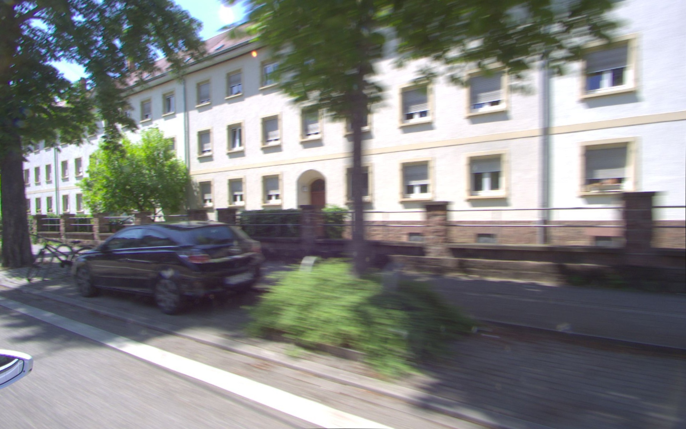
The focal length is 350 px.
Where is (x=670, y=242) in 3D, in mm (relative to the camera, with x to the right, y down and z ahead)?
(9612, 595, 10311)

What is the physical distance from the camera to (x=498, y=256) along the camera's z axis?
7245 millimetres

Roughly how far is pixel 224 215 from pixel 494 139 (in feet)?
32.6

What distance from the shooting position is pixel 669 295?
566 cm

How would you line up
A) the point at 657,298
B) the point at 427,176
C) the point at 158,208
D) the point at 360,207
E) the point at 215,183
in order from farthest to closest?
1. the point at 158,208
2. the point at 215,183
3. the point at 427,176
4. the point at 657,298
5. the point at 360,207

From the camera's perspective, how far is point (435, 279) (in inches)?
290

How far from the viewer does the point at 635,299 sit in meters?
5.47

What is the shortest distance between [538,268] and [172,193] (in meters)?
20.0

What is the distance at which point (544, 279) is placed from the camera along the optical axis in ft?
22.1

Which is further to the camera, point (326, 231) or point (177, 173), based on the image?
point (177, 173)

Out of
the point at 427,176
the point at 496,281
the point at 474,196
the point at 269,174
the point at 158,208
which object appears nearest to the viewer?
the point at 496,281

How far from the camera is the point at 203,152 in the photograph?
22.0 m

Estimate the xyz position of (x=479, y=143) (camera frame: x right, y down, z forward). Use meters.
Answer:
(5.07, -2.80, 13.08)

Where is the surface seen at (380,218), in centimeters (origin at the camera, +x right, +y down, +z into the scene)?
(162, -11, 1533)

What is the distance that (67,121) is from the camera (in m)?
10.7

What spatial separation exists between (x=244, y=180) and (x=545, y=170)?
14.7 meters

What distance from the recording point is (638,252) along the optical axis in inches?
239

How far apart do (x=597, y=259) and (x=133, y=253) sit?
8.10 metres

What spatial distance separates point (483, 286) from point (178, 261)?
5.32 meters

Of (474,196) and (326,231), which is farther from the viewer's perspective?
(474,196)

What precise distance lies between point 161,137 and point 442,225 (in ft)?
59.6

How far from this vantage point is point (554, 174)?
38.9 feet

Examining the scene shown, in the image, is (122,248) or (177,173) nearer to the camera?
(122,248)
